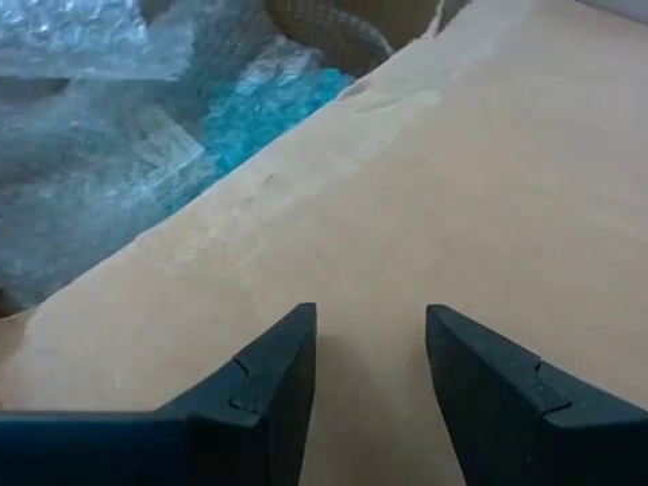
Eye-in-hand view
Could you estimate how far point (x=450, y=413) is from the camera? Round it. ~9 centimeters.
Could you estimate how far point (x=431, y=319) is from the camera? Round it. ~10 centimeters.
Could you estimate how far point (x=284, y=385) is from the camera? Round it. ~7 centimeters.
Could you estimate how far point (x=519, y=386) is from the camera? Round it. ~6 centimeters.
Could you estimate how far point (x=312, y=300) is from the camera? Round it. ~13 centimeters.
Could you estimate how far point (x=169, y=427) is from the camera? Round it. ~3 centimeters.
